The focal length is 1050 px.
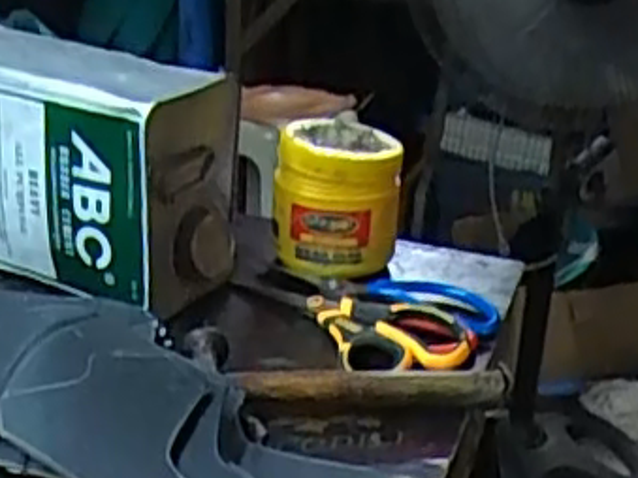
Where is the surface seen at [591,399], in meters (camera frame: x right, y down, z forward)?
(0.492, 0.290, 1.898)

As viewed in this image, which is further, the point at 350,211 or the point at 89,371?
the point at 350,211

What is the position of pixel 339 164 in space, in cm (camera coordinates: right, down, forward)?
(1.4, -5.1, 73.1)

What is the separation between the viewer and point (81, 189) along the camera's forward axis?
0.690 metres

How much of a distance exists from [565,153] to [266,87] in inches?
23.57

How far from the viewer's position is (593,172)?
1483 mm

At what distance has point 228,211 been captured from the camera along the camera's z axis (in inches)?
30.29

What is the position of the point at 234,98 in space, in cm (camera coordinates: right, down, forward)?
(-5.5, -9.1, 68.7)

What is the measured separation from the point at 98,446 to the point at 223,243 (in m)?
0.262

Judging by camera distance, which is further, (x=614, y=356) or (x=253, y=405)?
(x=614, y=356)

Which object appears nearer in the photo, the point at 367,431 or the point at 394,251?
the point at 367,431

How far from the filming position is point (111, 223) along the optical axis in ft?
2.249

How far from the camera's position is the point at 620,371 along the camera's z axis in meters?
1.964

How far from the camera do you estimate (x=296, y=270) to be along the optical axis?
2.516ft

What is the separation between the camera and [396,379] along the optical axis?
2.005 ft

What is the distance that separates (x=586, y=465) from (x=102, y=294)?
1.240 metres

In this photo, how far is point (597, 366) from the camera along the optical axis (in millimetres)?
1945

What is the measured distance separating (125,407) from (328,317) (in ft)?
0.670

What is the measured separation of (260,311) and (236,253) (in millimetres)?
51

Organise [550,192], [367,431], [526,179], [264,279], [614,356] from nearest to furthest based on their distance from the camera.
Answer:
[367,431] < [264,279] < [550,192] < [614,356] < [526,179]

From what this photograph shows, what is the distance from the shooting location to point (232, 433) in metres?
0.549

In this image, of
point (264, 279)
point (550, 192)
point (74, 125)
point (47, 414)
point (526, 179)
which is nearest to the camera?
point (47, 414)

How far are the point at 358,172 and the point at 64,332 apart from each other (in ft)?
0.890
